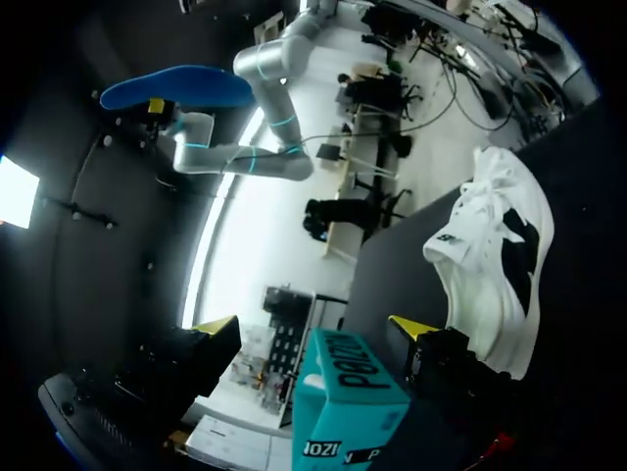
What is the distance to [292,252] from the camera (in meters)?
3.212

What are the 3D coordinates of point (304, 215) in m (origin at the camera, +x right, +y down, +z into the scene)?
(-0.163, -0.408, 3.315)

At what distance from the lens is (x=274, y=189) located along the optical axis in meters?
3.370

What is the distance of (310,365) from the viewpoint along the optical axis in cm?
62.1

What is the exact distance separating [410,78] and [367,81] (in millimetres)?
844

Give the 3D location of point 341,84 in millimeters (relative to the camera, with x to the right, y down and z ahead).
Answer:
(620, -3570, 3741)

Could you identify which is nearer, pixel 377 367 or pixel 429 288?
pixel 429 288

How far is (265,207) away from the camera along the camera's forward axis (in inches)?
130.55

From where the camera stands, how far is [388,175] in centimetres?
286.6

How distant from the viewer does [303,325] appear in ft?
8.735

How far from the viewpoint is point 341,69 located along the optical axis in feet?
12.241

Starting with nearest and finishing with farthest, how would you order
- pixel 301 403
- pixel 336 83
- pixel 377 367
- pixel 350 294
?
pixel 377 367 → pixel 301 403 → pixel 350 294 → pixel 336 83

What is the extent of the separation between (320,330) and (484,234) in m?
0.561

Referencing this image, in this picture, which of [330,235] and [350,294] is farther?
[330,235]

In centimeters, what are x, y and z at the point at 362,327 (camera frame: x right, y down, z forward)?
(15.9, 28.3, 62.5)

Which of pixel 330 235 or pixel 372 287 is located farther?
pixel 330 235

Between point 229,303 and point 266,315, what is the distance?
64.6cm

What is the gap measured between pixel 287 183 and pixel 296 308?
202.9cm

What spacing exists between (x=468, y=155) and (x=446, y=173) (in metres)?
0.326

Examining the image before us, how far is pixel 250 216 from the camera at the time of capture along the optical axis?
328.6cm

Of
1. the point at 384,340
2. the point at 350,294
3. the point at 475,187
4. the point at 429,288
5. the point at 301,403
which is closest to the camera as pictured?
the point at 475,187

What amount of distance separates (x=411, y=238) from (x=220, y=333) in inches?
19.35

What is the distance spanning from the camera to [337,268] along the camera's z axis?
10.517ft
